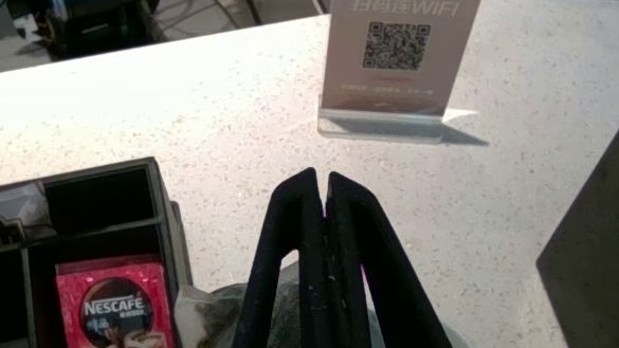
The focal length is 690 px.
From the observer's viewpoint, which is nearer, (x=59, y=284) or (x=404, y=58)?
(x=59, y=284)

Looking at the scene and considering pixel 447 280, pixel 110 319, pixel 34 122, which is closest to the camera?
pixel 110 319

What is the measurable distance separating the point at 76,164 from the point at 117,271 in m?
0.16

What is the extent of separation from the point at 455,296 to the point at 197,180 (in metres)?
0.21

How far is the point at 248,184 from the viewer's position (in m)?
0.53

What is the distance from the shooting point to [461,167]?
544mm

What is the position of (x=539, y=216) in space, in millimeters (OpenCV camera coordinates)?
(170, 32, 521)

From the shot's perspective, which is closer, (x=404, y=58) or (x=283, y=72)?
(x=404, y=58)

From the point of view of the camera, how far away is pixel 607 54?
2.048ft

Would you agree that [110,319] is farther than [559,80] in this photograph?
No

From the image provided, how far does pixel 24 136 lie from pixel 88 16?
0.85 metres

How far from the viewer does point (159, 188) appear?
1.297 ft

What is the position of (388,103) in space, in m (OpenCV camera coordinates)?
(0.062, -0.055, 0.555)

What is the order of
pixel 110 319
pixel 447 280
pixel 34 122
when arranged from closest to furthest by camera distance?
pixel 110 319, pixel 447 280, pixel 34 122

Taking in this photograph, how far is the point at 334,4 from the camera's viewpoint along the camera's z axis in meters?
0.49

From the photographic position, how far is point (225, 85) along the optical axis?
58.4cm

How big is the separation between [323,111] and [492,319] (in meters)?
0.21

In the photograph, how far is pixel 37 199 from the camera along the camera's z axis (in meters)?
0.40

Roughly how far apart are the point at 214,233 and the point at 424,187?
163mm

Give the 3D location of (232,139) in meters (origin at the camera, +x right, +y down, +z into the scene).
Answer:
(-0.061, -0.027, 0.550)

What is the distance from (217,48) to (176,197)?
0.525 ft

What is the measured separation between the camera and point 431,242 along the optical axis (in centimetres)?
50.3

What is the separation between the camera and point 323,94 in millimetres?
556
